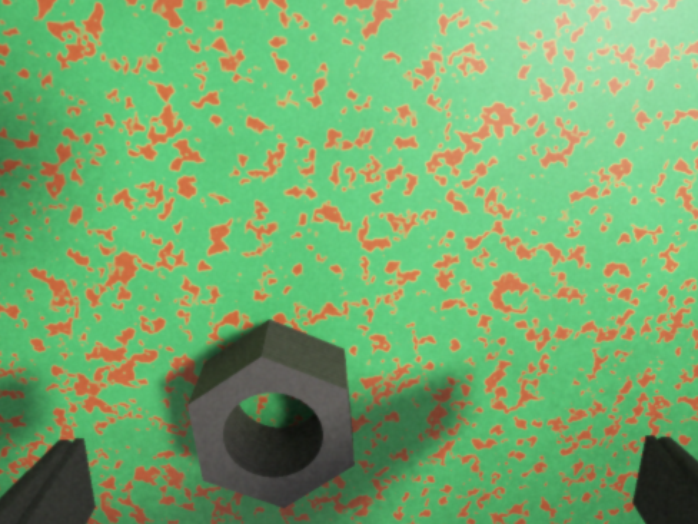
Q: depth from camera for the surface at (x=155, y=486)
Answer in cm. Format: JSON
A: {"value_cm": 17.5}
Q: From the camera, how far is the surface at (x=441, y=136) (cm)? Format: JSON
A: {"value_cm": 14.1}
Q: camera to the nut at pixel (x=259, y=445) distance pls
Answer in cm. Format: JSON
A: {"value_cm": 16.0}
Q: how far the surface at (x=155, y=486) from the nut at pixel (x=259, y=445)
Answer in cm. Format: JSON
A: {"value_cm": 3.9}
Q: Taking depth into account, what's the distance between the surface at (x=458, y=511) and the surface at (x=441, y=136) (cm)? Format: JSON
A: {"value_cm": 11.6}
